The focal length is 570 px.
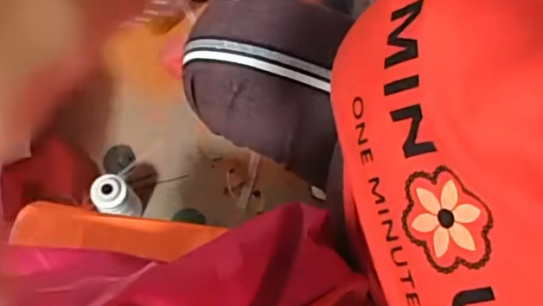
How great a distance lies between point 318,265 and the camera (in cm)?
33.1

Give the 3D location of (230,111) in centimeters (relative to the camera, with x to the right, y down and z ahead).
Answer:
(-3.8, -3.9, 52.5)

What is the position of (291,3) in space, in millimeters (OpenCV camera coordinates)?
(19, -136, 520)

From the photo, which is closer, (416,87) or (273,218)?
(416,87)

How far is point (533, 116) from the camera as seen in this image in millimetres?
194

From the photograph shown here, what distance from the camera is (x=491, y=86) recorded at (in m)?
0.203

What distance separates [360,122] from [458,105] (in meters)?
0.055

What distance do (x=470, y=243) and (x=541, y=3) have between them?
0.092m

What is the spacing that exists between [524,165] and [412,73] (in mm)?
57

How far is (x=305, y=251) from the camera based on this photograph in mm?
331

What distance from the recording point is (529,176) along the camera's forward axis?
0.197m

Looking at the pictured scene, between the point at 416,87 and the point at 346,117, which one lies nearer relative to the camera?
the point at 416,87

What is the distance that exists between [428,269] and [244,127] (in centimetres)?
31.5

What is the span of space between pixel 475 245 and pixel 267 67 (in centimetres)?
30.9

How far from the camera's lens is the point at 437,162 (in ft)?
0.751

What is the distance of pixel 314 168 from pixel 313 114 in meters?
0.071

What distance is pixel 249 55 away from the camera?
1.646 ft

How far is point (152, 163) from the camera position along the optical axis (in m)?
0.889

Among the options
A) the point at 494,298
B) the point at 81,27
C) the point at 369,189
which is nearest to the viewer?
the point at 81,27

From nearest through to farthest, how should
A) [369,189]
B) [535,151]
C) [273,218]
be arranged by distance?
[535,151], [369,189], [273,218]

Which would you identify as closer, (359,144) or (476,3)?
(476,3)

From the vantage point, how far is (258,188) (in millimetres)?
870

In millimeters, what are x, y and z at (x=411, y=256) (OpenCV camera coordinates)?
(60, 44, 243)
